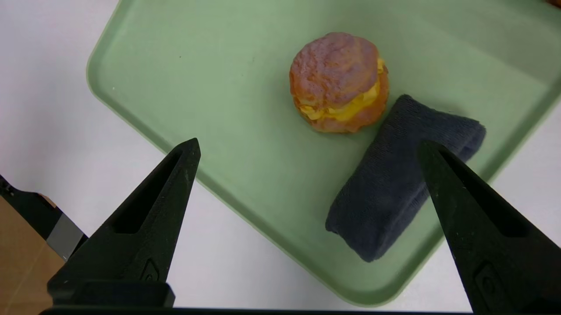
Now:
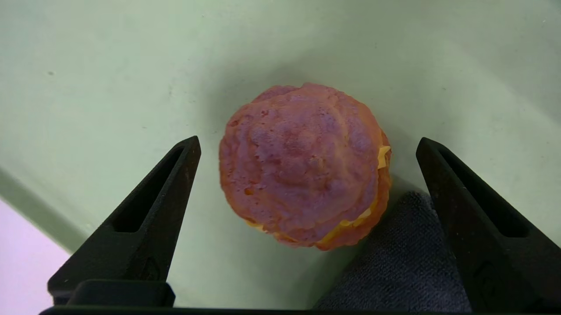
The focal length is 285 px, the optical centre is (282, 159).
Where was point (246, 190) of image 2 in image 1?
[308, 77]
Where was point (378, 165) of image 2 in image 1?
[378, 67]
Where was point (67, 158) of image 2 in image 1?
[182, 106]
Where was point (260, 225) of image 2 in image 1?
[315, 100]
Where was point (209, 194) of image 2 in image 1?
[275, 120]
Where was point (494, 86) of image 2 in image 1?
[448, 37]
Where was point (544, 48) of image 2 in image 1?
[473, 14]
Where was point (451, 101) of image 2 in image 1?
[424, 48]
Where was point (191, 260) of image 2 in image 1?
[260, 169]
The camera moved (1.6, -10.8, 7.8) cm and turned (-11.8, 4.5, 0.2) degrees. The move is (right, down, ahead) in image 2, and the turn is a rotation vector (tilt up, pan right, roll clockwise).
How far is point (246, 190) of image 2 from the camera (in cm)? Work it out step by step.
In image 1: (308, 77)
Lens distortion: small
Corrected for the turn = (308, 77) rotated by (11.8, -4.5, -0.2) degrees = (286, 9)
Shift in y = 9 - 190 = -181 px
Pixels from centre = 9 - 159 = -150 px
Depth = (focal length * move down - pixels from centre * move ahead) / shift = (285 * (-10.8) - (-150) * 7.8) / (-181) = (-3078 - (-1170)) / (-181) = -1908 / (-181) = 10.5 cm
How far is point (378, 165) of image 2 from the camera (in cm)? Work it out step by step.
In image 1: (378, 67)
Lens distortion: small
Corrected for the turn = (378, 67) rotated by (11.8, -4.5, -0.2) degrees = (361, -1)
Shift in y = -1 - 165 = -166 px
Pixels from centre = -1 - 159 = -160 px
Depth = (focal length * move down - pixels from centre * move ahead) / shift = (285 * (-10.8) - (-160) * 7.8) / (-166) = (-3078 - (-1248)) / (-166) = -1830 / (-166) = 11.0 cm
